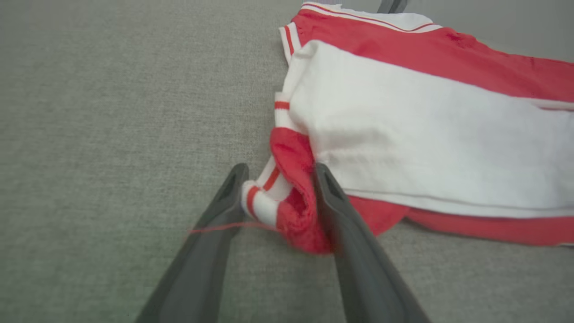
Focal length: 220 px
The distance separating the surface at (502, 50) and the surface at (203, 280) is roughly 36.0cm.
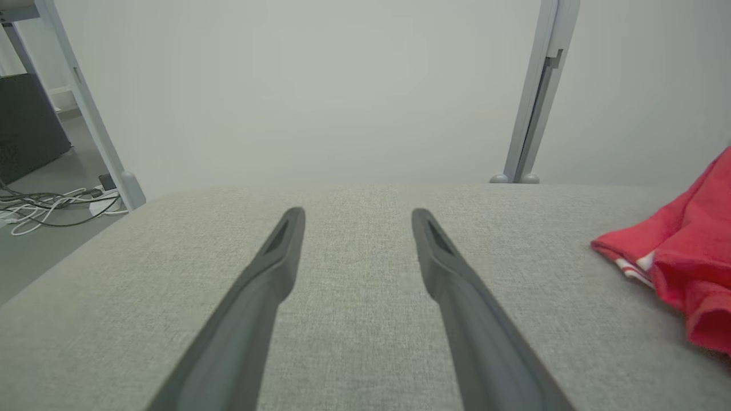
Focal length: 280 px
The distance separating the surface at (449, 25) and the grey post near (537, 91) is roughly 22.9cm.
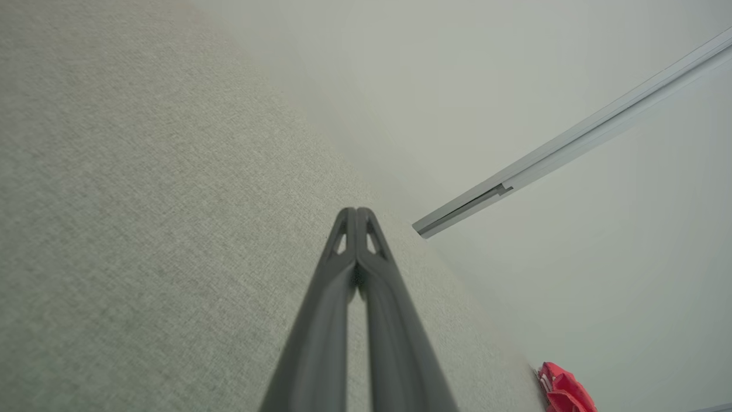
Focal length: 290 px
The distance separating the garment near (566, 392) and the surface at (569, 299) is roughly 44.7cm.
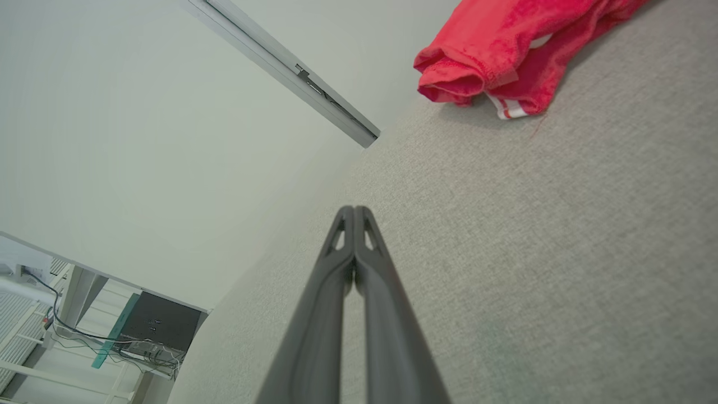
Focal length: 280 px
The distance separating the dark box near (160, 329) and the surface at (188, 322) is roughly 19.7cm.
